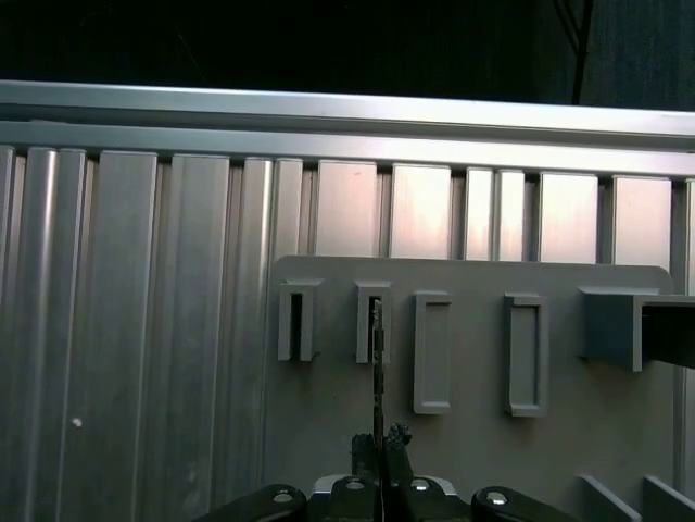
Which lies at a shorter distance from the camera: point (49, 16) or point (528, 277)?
point (528, 277)
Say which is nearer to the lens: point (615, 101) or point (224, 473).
point (224, 473)
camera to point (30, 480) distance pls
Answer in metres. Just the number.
0.224
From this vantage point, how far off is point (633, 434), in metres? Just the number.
0.219
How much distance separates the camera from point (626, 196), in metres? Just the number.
0.228
